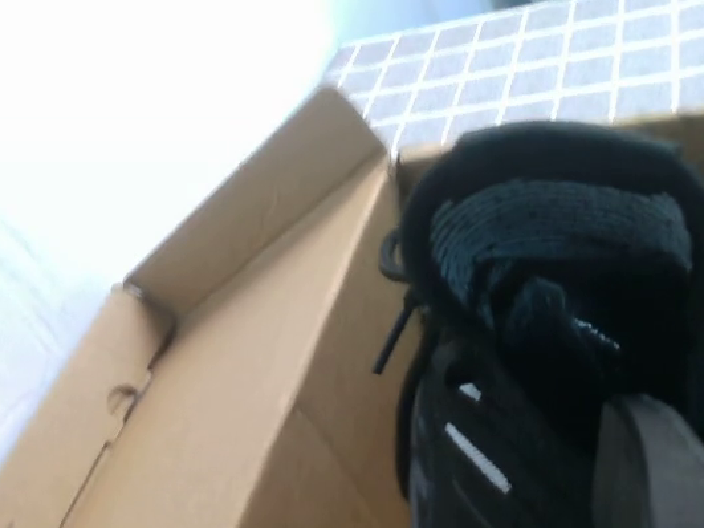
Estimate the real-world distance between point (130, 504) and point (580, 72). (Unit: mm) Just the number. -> 430
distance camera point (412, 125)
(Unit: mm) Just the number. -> 618
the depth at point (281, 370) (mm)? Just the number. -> 284
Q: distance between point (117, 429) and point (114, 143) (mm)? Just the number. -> 177
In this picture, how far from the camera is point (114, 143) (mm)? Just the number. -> 509
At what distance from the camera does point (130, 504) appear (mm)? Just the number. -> 338
